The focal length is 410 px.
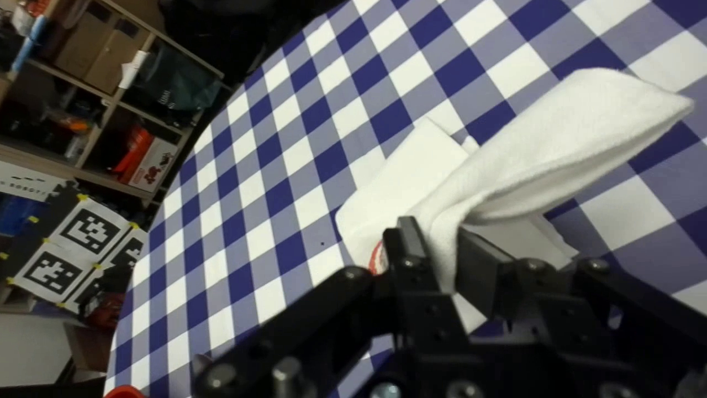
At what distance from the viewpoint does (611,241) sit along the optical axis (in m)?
0.30

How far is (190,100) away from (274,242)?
5.603 feet

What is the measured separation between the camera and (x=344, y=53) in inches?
21.33

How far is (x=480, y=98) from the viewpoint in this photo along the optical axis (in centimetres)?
40.1

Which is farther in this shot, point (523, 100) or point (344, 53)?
point (344, 53)

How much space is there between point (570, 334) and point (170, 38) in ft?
6.78

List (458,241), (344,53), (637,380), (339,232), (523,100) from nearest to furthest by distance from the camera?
(637,380) → (458,241) → (523,100) → (339,232) → (344,53)

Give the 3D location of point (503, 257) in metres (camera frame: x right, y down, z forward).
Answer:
(0.049, 0.019, 0.131)

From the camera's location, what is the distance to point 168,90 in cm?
189.9

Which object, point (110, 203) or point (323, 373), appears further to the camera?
point (110, 203)

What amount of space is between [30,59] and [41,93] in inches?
7.62

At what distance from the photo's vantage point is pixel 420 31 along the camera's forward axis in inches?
18.97

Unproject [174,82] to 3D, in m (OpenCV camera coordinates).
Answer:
(-0.837, -0.547, 1.898)

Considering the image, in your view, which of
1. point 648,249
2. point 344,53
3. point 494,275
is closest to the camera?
point 494,275

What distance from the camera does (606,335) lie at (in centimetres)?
9.1

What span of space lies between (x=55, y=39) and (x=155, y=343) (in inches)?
65.19

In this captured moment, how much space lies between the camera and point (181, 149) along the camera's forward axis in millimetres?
2098

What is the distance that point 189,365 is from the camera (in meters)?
0.53

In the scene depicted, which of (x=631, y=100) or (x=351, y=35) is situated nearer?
(x=631, y=100)

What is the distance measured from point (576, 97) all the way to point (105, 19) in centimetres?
205.2

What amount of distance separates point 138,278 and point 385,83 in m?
0.51

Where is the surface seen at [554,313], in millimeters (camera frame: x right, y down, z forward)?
(49, 28, 99)

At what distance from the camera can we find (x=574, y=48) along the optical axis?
0.36 meters
